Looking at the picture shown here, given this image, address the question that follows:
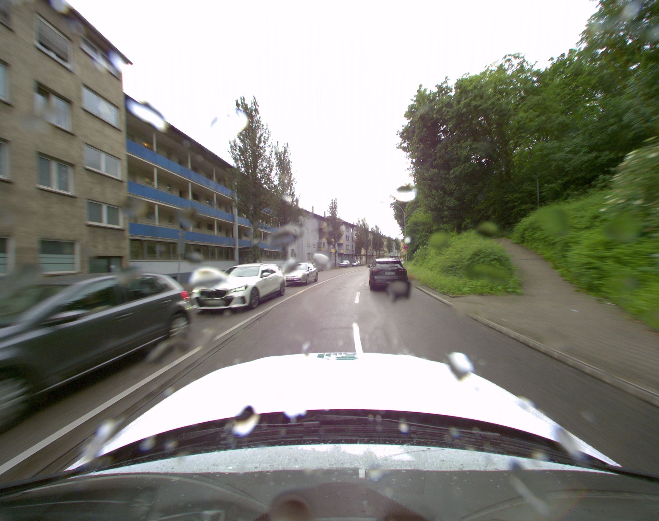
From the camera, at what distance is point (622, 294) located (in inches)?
234

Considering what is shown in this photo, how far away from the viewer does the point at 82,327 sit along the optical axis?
119 inches

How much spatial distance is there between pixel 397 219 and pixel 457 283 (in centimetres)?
5558

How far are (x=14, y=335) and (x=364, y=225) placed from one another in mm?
77086

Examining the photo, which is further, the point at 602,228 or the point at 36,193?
the point at 36,193

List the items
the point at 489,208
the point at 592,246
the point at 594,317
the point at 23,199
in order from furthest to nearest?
the point at 489,208
the point at 23,199
the point at 592,246
the point at 594,317

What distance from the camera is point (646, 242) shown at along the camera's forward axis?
6.53 meters

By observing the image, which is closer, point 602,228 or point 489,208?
point 602,228

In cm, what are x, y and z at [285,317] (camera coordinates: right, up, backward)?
(-136, -162, -688)

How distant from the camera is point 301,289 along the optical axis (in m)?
13.1

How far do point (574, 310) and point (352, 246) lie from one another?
7161 centimetres

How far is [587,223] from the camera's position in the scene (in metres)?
10.4

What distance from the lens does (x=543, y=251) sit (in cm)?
1347

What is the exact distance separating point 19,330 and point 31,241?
11.2m

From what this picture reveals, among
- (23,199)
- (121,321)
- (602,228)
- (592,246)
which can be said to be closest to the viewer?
(121,321)

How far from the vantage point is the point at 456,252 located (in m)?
13.5

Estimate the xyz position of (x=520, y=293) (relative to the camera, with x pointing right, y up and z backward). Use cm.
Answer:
(653, -119, -864)

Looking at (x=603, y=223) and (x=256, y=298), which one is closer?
(x=256, y=298)

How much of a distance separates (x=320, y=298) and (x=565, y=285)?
29.9 feet

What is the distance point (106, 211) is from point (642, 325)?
1981cm

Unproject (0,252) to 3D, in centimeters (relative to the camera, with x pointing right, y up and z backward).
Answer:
(-1201, 24, -886)

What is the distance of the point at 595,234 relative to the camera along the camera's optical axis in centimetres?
904

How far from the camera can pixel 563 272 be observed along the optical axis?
399 inches
